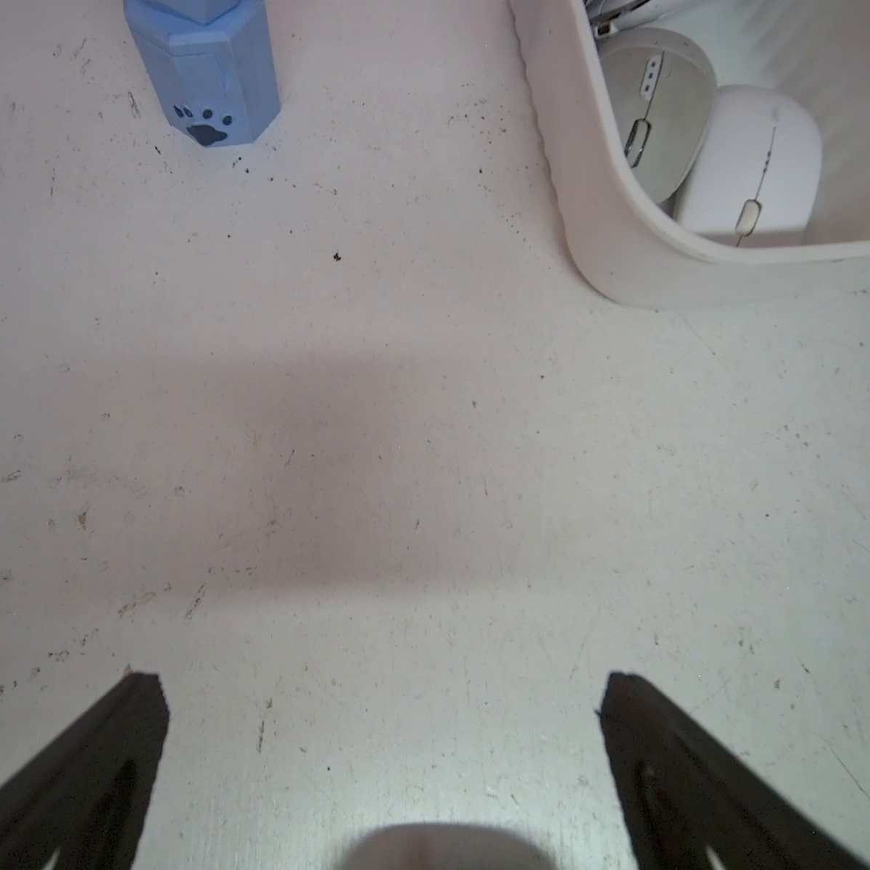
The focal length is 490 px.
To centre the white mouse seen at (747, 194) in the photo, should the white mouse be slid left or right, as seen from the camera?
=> Left.
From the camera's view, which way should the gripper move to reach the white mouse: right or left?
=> Right.
